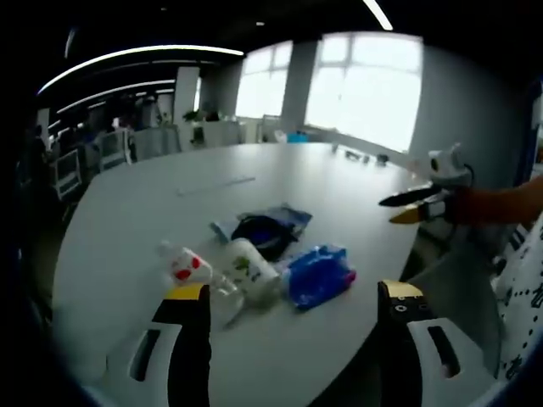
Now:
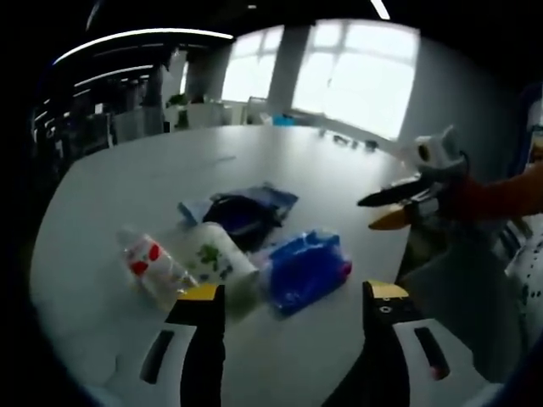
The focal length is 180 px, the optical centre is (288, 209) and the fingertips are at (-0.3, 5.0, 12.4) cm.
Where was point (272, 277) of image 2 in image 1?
[290, 282]
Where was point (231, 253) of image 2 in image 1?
[259, 262]
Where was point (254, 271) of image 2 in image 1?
[276, 277]
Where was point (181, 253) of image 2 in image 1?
[218, 263]
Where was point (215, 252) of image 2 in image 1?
[247, 262]
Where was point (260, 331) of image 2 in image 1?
[280, 324]
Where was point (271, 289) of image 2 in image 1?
[290, 291]
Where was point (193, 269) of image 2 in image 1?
[229, 275]
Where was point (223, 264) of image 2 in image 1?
[253, 271]
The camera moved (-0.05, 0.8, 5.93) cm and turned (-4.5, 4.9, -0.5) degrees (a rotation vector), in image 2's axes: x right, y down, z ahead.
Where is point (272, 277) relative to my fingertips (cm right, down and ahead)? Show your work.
Same point in image 1: (290, 282)
Lens distortion: too large to triangulate
Depth: about 19.9 cm
Right of the camera: about -1.8 cm
Down from the camera: about 8.0 cm
From the fingertips = (right, down, depth) - fingertips = (-1.8, 8.0, 19.9) - (-0.3, 5.0, 12.4) = (-1.5, 3.0, 7.5) cm
Between the fingers? no
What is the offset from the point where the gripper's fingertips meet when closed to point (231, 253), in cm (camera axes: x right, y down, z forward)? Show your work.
Same point in image 1: (259, 262)
Lens distortion: too large to triangulate
Depth: about 18.2 cm
Right of the camera: about -6.1 cm
Down from the camera: about 4.7 cm
From the fingertips = (right, down, depth) - fingertips = (-6.1, 4.7, 18.2) - (-0.3, 5.0, 12.4) = (-5.8, -0.3, 5.8) cm
Between the fingers? no
